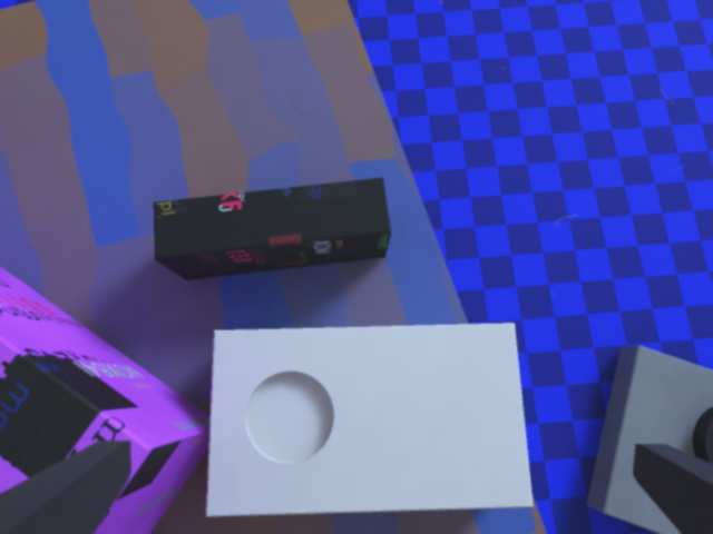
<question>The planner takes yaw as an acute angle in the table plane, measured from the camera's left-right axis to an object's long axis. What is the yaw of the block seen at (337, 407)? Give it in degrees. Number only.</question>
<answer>1</answer>
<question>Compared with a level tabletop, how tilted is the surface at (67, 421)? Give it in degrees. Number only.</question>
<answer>0</answer>
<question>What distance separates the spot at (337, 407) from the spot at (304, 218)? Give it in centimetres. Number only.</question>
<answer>6.3</answer>
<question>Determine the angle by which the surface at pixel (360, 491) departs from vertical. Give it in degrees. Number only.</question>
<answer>90</answer>
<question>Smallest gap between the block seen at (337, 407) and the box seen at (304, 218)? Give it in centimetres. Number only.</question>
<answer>2.6</answer>
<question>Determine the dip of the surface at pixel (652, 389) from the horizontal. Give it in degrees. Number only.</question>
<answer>0</answer>
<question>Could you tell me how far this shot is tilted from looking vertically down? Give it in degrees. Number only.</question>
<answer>14</answer>
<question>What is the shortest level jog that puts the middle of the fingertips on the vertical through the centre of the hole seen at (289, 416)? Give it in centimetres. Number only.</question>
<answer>2.8</answer>
